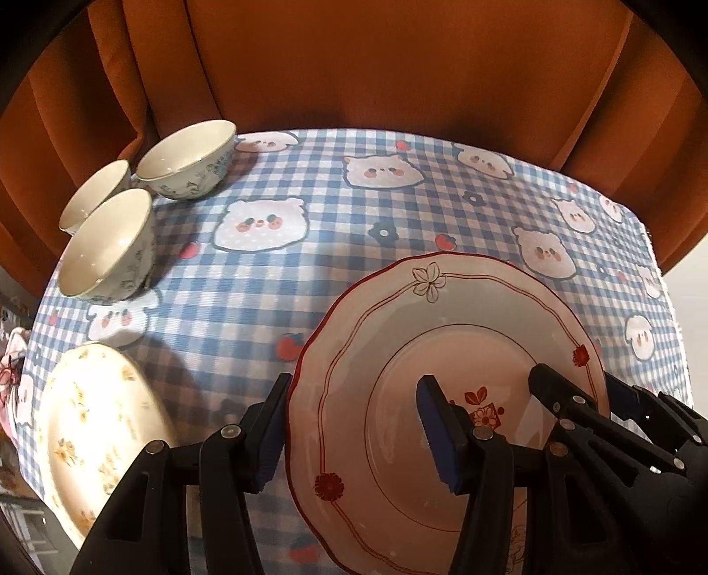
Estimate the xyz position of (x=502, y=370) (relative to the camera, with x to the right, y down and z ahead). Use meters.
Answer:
(0.083, 0.035, 0.137)

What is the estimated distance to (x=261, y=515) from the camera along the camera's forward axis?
143 mm

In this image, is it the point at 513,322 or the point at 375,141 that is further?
the point at 375,141

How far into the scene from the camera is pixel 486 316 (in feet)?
0.46

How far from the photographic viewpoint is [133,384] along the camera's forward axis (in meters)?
0.14

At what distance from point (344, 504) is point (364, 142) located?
0.41 m

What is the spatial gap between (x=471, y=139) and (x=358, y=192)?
24.8 cm

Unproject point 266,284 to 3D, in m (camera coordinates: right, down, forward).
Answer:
(-0.078, -0.021, 0.226)

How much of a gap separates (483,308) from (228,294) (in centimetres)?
19.9

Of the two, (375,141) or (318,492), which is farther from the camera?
(375,141)

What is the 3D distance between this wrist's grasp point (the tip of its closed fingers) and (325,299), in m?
0.11

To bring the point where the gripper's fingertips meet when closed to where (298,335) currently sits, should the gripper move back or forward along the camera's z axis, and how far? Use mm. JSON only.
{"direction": "forward", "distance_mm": 77}

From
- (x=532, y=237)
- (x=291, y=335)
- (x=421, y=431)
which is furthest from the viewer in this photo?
(x=532, y=237)

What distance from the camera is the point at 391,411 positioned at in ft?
0.41

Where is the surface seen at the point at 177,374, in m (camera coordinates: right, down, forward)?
(-0.146, 0.054, 0.183)

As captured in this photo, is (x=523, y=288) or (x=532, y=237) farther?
(x=532, y=237)

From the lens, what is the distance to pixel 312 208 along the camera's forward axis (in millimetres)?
271

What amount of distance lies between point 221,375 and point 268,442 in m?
0.13

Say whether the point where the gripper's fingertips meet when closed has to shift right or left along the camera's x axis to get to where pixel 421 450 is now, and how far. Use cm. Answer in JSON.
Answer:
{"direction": "right", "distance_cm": 3.2}

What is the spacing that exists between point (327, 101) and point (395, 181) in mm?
174

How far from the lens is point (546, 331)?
0.434 feet

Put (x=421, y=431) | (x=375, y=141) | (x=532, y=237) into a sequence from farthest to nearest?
(x=375, y=141)
(x=532, y=237)
(x=421, y=431)

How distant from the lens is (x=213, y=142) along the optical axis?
25.7 centimetres

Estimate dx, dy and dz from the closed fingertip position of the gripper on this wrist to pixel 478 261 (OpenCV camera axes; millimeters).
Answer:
(68, -61, 10)

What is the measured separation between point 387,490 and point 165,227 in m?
0.33

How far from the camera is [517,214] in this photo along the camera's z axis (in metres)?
0.30

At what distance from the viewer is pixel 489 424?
12.6 cm
